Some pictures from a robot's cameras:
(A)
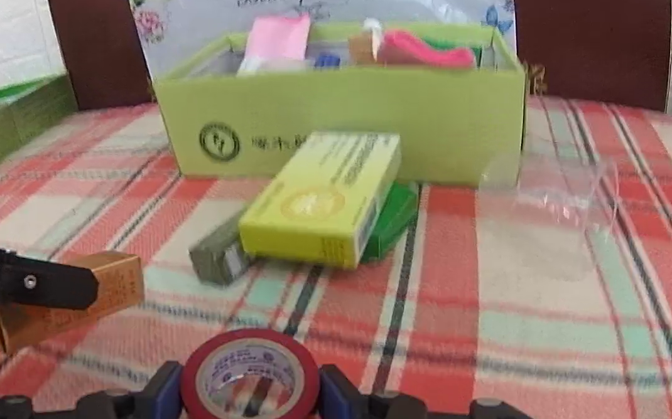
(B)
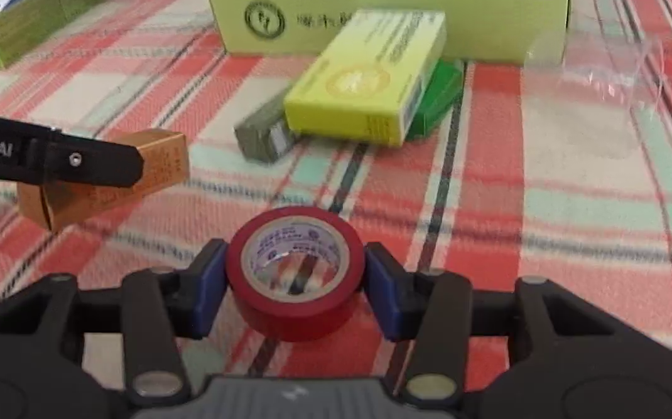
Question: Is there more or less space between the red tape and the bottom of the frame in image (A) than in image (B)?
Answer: less

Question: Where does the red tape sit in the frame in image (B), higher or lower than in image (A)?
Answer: higher

